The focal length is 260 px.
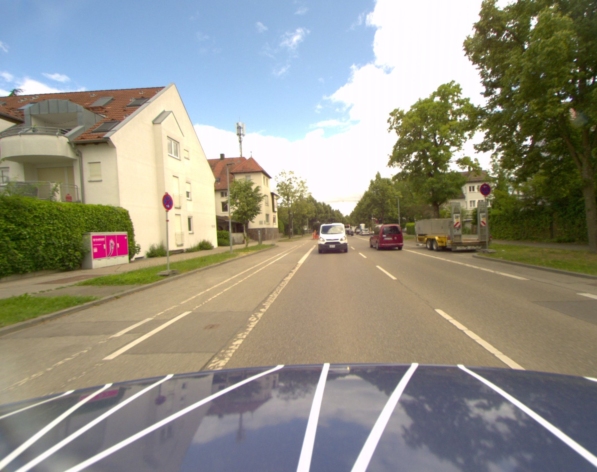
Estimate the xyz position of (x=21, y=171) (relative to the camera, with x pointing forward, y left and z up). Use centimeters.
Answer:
(1596, 1481, 350)

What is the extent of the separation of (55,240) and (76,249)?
1014 mm

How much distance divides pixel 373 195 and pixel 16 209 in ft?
142

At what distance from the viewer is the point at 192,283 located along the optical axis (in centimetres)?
937

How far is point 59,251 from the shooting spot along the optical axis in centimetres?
1135

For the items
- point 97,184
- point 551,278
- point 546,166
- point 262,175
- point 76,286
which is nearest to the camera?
point 551,278

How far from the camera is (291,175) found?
44.1m

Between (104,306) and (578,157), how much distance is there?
51.8 ft

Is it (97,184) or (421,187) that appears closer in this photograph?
(97,184)

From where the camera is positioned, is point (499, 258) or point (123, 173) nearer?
point (499, 258)

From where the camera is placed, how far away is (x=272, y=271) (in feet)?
37.0

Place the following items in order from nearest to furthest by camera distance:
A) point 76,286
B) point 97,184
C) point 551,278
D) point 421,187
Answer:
point 551,278 → point 76,286 → point 97,184 → point 421,187

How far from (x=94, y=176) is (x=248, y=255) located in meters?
9.22

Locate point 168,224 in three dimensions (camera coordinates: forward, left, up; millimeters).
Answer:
(18393, 8438, 805)

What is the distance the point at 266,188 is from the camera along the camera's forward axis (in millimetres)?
42889

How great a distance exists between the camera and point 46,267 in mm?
11073

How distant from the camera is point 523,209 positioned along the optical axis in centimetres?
1550

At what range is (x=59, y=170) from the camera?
16260mm

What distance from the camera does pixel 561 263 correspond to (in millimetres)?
8511

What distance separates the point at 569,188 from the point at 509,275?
23.1 feet

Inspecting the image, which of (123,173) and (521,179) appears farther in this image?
(123,173)

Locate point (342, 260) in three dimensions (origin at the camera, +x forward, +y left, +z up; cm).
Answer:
(1390, -249, -130)

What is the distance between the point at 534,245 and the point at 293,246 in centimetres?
1938
